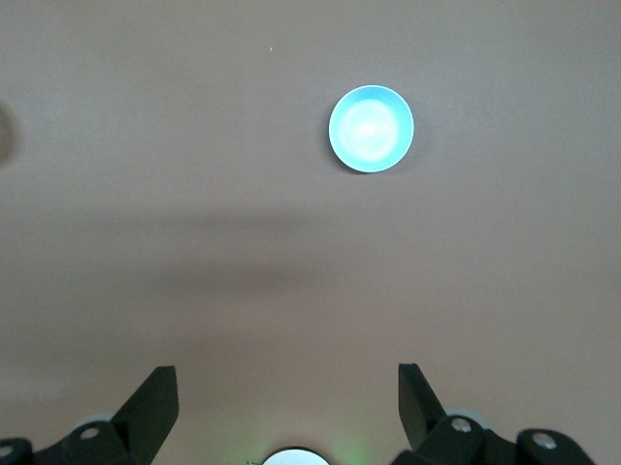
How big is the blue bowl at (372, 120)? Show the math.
Actual size ~ 12.4 cm
Edges: (371, 85), (371, 171)
Size in the image = 171 - 85 = 86 px
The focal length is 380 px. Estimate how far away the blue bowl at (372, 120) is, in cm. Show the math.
Distance = focal length * actual size / size in the image = 380 * 12.4 / 86 = 54.8 cm
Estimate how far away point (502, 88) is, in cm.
54.9
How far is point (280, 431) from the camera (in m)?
0.68
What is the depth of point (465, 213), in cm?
58.9
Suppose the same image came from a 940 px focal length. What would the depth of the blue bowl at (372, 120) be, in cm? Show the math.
Distance = focal length * actual size / size in the image = 940 * 12.4 / 86 = 135.5 cm
